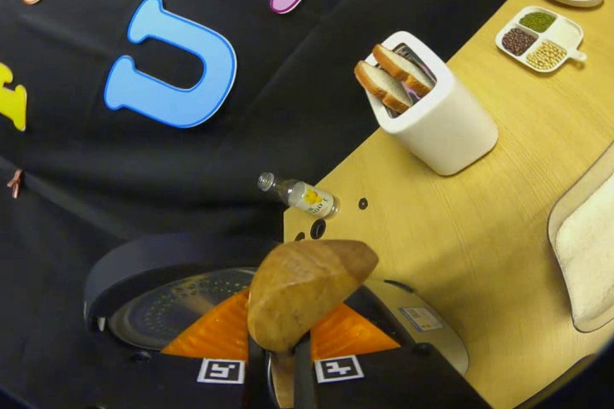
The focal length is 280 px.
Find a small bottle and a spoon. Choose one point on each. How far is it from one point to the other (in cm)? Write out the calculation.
Small bottle: pixel (301, 195), depth: about 57.8 cm
Spoon: pixel (304, 290), depth: about 7.6 cm
Gap across the image: about 5.4 cm
Depth gap = 57.8 - 7.6 = 50.2 cm
Straight-line distance = sqrt(gap across the image^2 + depth gap^2) = sqrt(5.4^2 + 50.2^2) = 50.5 cm
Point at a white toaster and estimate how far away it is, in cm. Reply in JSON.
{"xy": [440, 119], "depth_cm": 28.6}
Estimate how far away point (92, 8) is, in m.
0.43
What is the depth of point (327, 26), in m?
0.51
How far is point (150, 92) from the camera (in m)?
0.58
